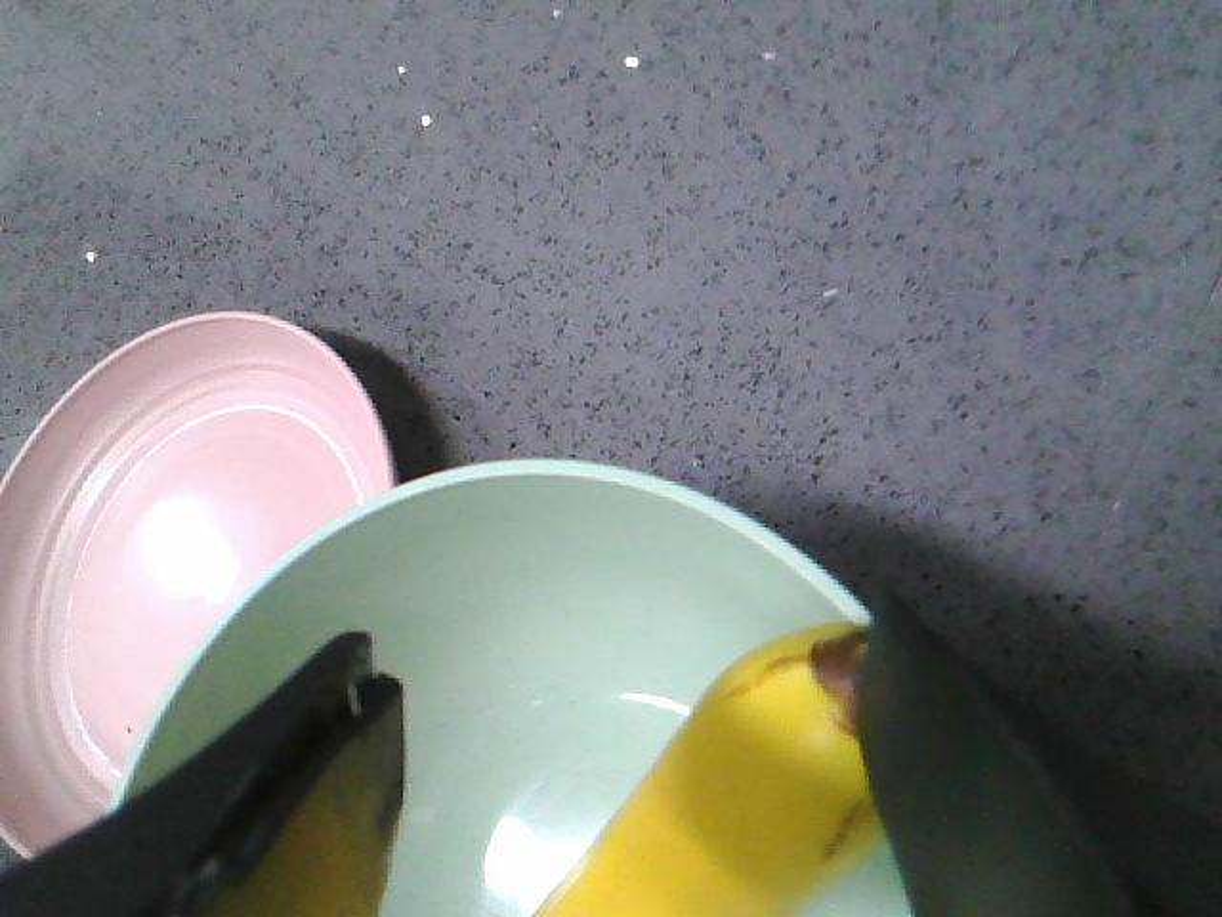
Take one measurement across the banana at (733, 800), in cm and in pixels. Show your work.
Real span ≈ 3.6 cm
Endpoints: (666, 747), (836, 880)
Span in the image = √((836 − 666)² + (880 − 747)²) = 216 px
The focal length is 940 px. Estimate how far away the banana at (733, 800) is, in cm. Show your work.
Distance from the camera = focal length × real span / span in the image = 940 × 3.6 / 216 = 15.7 cm
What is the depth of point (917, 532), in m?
0.259
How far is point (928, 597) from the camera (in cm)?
25.2
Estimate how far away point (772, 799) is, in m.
0.146
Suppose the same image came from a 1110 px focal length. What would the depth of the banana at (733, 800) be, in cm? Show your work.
Distance from the camera = focal length × real span / span in the image = 1110 × 3.6 / 216 = 18.5 cm
